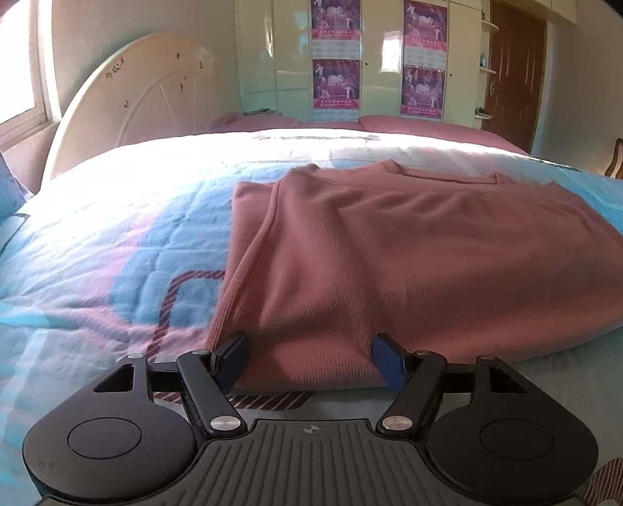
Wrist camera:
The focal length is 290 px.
Q1. Which one is closer up, point (469, 134) or the cream headboard near (136, 104)? Answer in a sentence.
A1. The cream headboard near (136, 104) sits closer.

Q2. Given 0.72 metres, is the pink blanket near (429, 127) nearer the camera than that? True or false?
A2. False.

Q3. How far off is point (428, 31) from whoever took this picture? Give it in meters. Tell me briefly.
A3. Estimated at 1.89 metres.

Q4. Find the distance between point (329, 209) and the camera. Give it in meters. Answer in a sentence.
A4. I'd say 0.24 metres.

Q5. I need to know: is point (136, 349) over 0.3 metres from the camera? True or false?
A5. False.

Q6. Measure the brown door near (511, 69) to the cream headboard near (136, 104), straight line. Give it in meters. Tell me briefly.
A6. Best guess: 3.58 metres.

Q7. How far are the pink blanket near (429, 127) and point (501, 246) from each other? Give it in meters. Answer in a sentence.
A7. My estimate is 1.73 metres.

